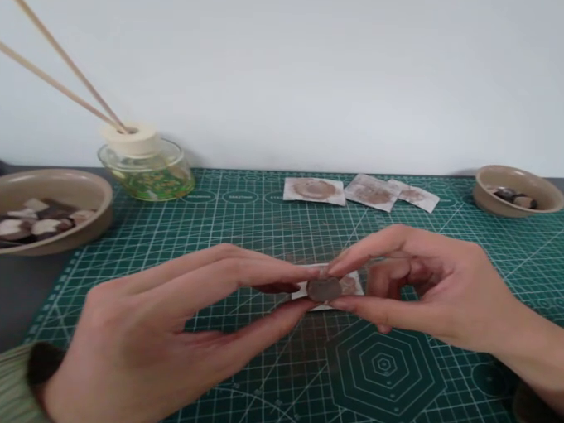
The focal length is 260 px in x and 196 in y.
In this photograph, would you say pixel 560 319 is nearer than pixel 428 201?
Yes

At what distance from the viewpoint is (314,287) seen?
0.143 m

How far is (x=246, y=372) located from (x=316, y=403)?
55 mm

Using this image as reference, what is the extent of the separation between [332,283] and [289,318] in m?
0.036

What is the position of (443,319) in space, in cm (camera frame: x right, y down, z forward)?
(9.1, 8.0, 12.3)

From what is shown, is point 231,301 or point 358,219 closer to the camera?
point 231,301

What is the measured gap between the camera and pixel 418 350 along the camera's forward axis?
0.171 metres

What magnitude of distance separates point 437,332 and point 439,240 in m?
0.071

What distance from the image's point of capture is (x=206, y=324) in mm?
197

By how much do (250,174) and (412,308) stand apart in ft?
0.927

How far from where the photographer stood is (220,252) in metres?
0.137

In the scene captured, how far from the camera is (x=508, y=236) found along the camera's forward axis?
10.69 inches

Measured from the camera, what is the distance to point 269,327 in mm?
132

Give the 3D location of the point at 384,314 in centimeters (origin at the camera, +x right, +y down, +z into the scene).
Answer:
(5.8, 7.8, 13.0)

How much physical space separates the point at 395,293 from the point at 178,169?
0.841 ft

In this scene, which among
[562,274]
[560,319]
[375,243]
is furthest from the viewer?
[562,274]

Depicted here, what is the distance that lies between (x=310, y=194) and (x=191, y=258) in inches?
7.91

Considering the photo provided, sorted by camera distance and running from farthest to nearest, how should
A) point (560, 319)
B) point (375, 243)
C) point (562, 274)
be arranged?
1. point (562, 274)
2. point (560, 319)
3. point (375, 243)

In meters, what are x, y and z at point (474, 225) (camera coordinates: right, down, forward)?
(0.240, 0.021, 0.287)

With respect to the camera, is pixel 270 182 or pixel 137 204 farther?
pixel 270 182

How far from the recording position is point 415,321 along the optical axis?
0.411 ft

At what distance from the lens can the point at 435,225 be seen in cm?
28.5

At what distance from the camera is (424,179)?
361 millimetres
